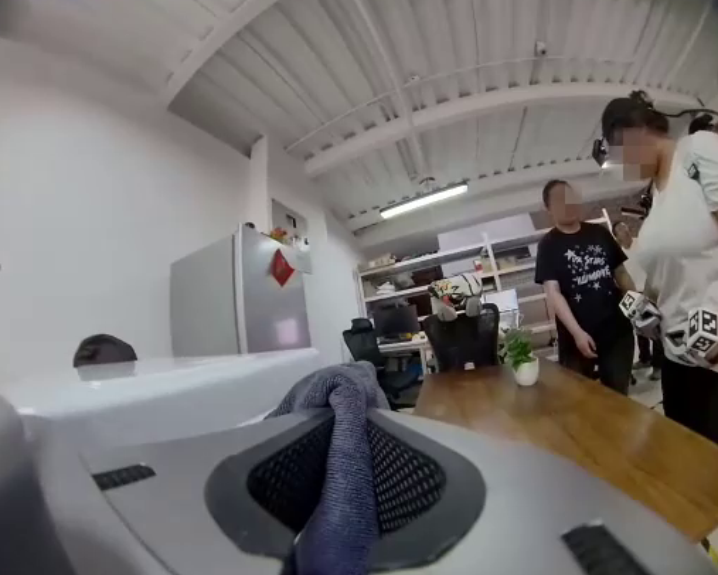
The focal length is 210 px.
depth to pixel (289, 254) ... 1.10 m
measured depth of pixel (487, 316) ... 1.27 m
pixel (265, 249) range from camera ... 0.91 m
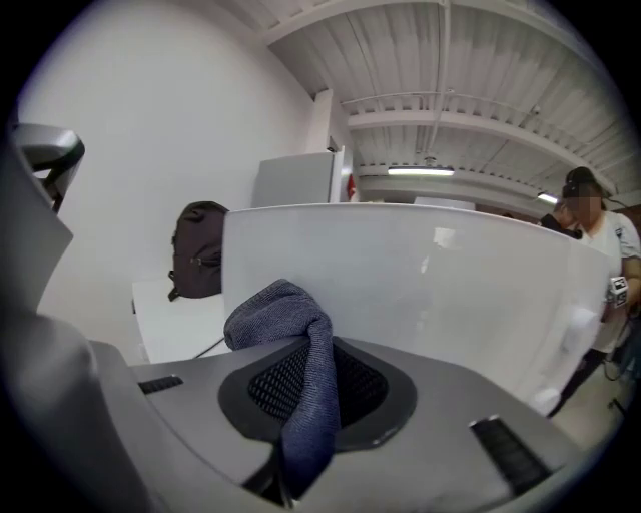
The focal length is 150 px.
depth to pixel (262, 238) ... 0.15 m
measured depth of the cloth seen at (284, 315) ... 0.10 m
pixel (293, 333) range from camera ... 0.10 m
